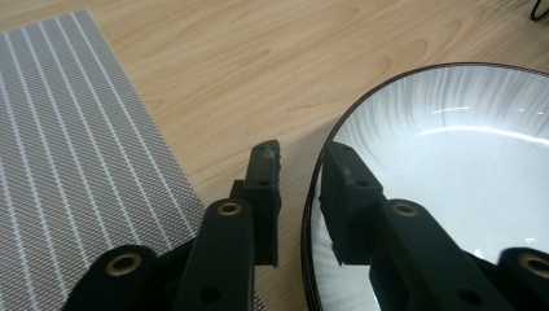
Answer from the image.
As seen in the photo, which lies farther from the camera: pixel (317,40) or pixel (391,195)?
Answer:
pixel (317,40)
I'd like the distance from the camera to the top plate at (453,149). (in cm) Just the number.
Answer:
17.0
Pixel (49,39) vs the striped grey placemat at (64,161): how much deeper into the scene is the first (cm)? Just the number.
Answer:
5.5
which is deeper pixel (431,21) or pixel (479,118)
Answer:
pixel (431,21)
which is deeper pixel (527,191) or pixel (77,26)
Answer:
pixel (77,26)
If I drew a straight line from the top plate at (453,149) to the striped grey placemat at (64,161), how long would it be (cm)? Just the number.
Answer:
23.7
